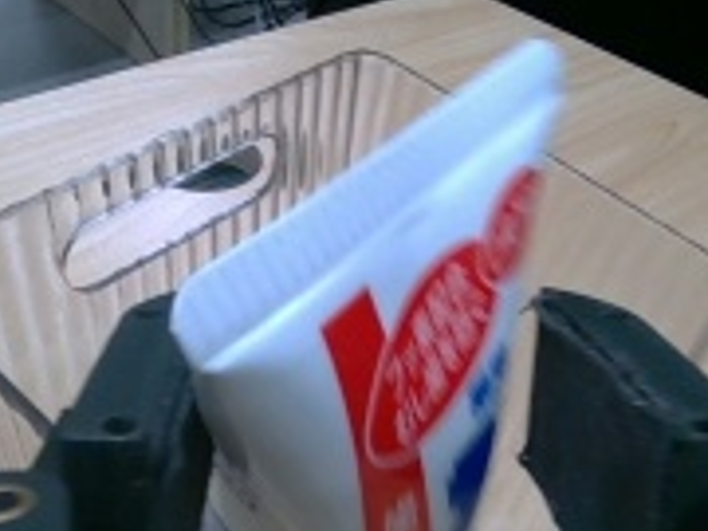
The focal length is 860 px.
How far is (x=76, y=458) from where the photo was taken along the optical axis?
0.227 ft

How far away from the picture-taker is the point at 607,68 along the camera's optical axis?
46.3 cm

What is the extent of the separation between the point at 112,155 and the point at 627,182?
0.716 ft

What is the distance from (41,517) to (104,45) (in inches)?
71.39

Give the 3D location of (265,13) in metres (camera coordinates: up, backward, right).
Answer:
(0.522, -1.796, -0.188)

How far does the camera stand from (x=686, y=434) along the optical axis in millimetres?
73

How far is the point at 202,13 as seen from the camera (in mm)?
1735

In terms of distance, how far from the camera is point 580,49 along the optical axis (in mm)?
478

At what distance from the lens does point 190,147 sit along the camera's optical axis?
171 millimetres

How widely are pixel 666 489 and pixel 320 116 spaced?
0.432 feet

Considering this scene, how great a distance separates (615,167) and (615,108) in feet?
0.18

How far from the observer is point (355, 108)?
19.3 cm

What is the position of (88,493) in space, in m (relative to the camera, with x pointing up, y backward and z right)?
(-0.019, -0.070, -0.022)

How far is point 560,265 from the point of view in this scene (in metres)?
0.18

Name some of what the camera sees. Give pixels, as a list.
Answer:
- tube (395, 371)
- clear bin (21, 352)
